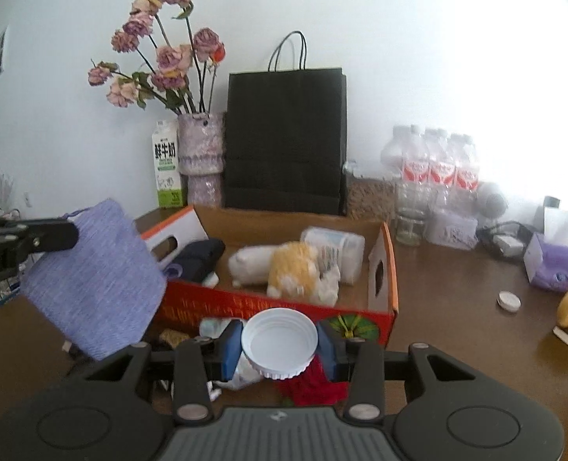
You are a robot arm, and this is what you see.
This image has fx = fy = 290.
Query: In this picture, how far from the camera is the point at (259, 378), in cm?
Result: 23.5 centimetres
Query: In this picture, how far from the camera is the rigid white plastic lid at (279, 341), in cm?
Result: 13.1 centimetres
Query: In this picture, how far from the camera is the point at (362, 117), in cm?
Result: 61.7 centimetres
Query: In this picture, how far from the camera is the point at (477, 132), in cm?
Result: 53.5 centimetres
